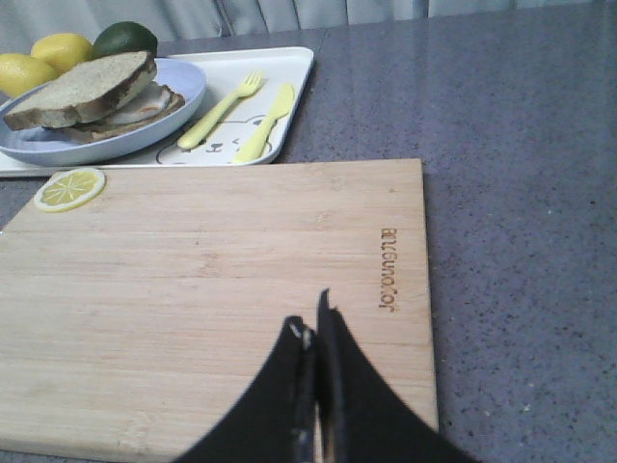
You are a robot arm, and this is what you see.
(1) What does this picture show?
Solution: A gripper is over a wooden cutting board on a dark speckled counter, with a tray holding a plated sandwich and utensils behind it.
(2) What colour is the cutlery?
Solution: Yellow
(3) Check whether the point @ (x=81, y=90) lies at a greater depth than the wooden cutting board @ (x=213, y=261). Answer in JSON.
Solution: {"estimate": true}
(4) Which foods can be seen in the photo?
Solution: Sandwich, lemons, lemon slice, dark green fruit
